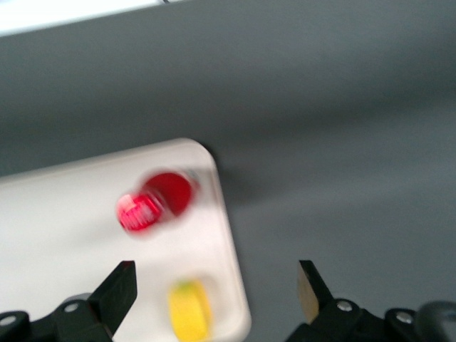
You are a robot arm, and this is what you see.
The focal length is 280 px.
(1) What's the distance from my viewpoint to the yellow lemon?
Solution: 12.3 inches
(2) In the left-right direction, how far is the yellow lemon from the fingers?
Solution: left: 1.5 inches
